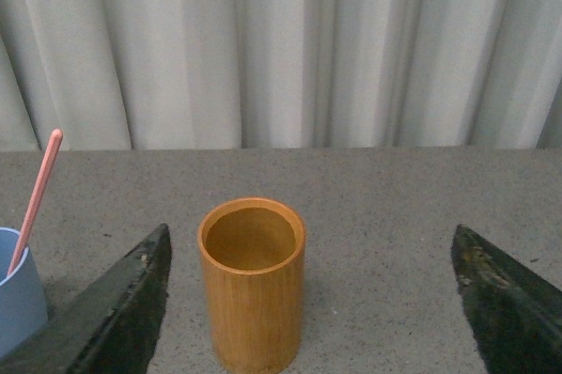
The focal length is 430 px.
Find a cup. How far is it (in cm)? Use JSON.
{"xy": [250, 238], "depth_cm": 35.8}
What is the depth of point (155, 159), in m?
0.627
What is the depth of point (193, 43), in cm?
56.4
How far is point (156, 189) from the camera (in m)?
0.567
